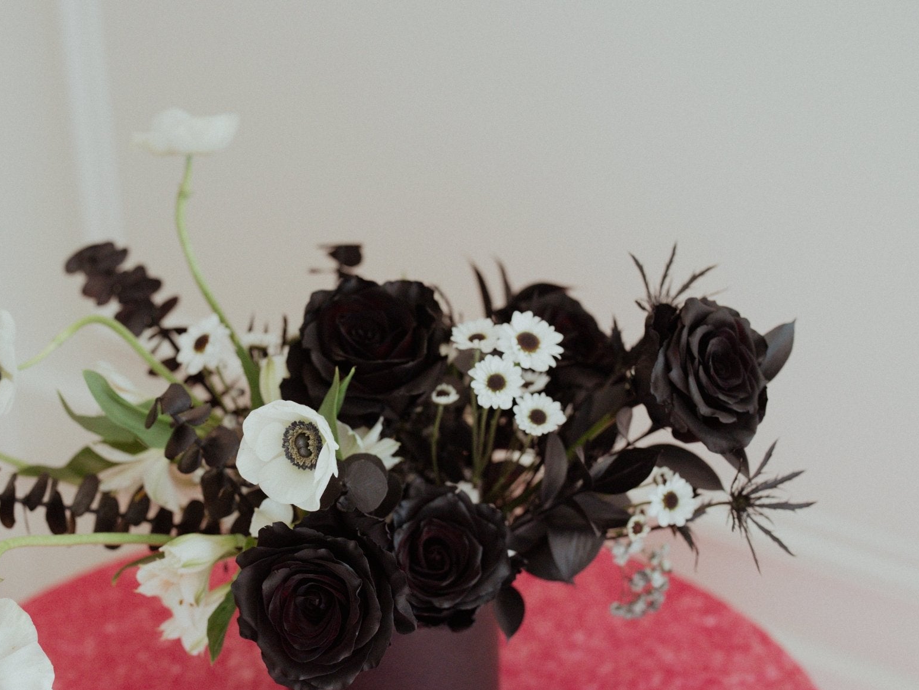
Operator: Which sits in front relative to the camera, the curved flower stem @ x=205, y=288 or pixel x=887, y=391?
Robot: the curved flower stem @ x=205, y=288
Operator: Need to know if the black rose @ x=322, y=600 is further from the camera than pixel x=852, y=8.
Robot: no
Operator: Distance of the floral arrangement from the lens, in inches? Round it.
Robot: 35in
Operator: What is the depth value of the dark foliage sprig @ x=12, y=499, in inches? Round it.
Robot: 38in
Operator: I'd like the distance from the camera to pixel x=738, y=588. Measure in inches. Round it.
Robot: 51in
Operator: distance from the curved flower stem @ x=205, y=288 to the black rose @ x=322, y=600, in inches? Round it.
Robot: 9in
